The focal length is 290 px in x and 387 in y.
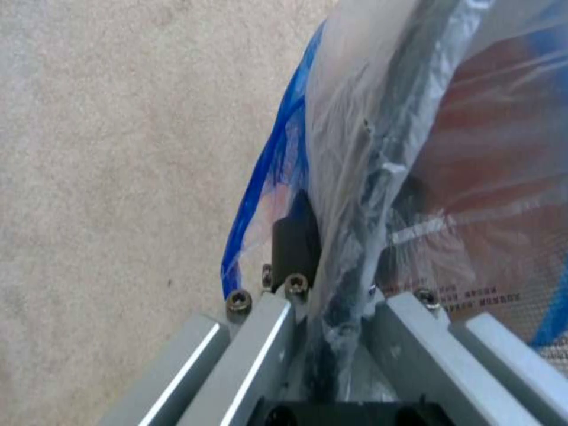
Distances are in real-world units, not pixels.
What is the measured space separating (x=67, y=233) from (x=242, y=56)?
1.046 feet

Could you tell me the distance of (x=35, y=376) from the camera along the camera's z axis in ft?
1.31

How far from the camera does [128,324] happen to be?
431mm

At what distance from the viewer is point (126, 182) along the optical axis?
1.368ft

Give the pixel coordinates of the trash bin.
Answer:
[473,178]

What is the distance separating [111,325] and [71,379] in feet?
0.25

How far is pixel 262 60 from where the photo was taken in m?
0.46

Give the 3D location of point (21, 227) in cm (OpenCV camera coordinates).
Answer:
(-35.0, 1.6, 38.2)

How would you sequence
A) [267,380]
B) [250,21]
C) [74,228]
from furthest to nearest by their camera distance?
[250,21], [74,228], [267,380]

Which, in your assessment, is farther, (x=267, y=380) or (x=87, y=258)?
(x=87, y=258)

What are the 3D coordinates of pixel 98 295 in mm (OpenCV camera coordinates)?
(-268, 92, 416)

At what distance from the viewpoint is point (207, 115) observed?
445 mm

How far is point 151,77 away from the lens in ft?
1.37

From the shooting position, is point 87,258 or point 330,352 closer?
point 330,352

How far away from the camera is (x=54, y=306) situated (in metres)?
0.40

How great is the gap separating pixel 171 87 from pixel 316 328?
0.41m

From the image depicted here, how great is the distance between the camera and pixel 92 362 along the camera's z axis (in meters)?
0.42

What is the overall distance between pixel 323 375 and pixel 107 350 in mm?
448
